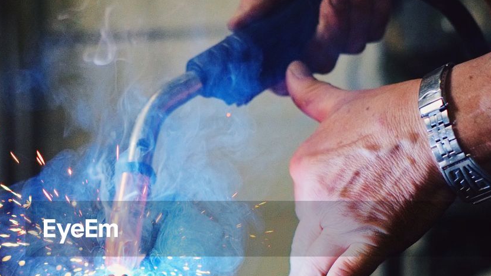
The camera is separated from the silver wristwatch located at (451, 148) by 437 millimetres.
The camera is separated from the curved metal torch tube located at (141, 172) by 521 millimetres.
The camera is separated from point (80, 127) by 520 millimetres.
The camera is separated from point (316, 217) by 486 millimetres.
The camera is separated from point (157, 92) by 515 millimetres.
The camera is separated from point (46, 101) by 522 millimetres.
